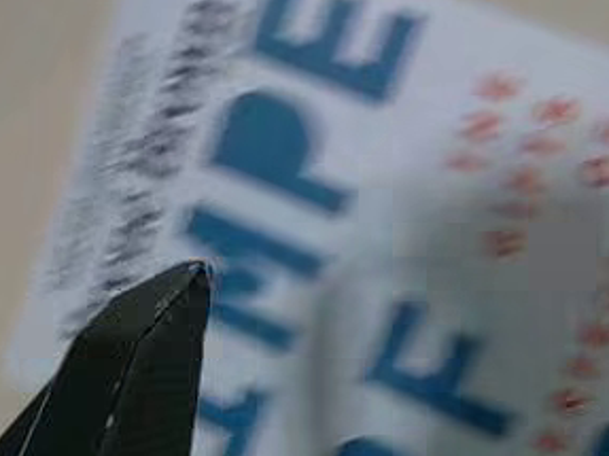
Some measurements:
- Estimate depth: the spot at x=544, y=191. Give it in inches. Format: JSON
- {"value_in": 8.4}
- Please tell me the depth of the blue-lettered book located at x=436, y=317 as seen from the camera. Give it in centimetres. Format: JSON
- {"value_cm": 22.6}
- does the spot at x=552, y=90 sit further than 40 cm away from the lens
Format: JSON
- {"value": false}
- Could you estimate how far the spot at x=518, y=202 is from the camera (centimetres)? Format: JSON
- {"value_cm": 21.7}
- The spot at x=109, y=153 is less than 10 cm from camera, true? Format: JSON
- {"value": false}
